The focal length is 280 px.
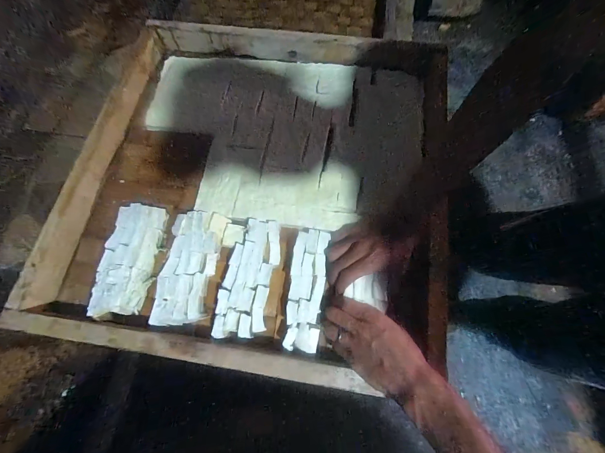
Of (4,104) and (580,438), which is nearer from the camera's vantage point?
(4,104)

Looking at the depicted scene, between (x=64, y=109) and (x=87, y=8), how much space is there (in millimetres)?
275

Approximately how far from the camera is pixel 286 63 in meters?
0.563

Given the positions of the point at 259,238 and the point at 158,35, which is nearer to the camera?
the point at 259,238

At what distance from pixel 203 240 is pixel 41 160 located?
0.548 metres

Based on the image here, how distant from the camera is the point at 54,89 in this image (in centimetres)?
68.8

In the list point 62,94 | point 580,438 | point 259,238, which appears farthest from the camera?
point 580,438

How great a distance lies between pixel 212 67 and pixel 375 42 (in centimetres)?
32.5

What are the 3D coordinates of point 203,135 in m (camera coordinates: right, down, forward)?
(-0.185, -0.173, 0.525)

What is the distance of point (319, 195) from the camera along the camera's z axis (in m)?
0.466

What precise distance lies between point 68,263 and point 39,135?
433 mm

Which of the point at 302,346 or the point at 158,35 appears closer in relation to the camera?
the point at 302,346

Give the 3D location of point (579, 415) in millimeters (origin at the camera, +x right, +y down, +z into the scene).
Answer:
(887, 605, 898)

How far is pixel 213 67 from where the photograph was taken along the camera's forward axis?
562mm

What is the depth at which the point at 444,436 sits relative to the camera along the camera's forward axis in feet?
0.877

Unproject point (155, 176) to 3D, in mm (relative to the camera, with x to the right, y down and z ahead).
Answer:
(-272, -93, 518)

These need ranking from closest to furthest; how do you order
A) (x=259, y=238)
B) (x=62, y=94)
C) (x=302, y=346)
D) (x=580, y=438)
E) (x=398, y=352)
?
(x=398, y=352)
(x=302, y=346)
(x=259, y=238)
(x=62, y=94)
(x=580, y=438)

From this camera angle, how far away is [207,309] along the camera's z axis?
428 mm

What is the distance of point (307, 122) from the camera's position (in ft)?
1.712

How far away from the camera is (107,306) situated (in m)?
0.412

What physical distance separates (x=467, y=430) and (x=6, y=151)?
97.8cm

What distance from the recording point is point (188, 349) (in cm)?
37.0

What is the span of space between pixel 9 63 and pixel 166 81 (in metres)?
0.408
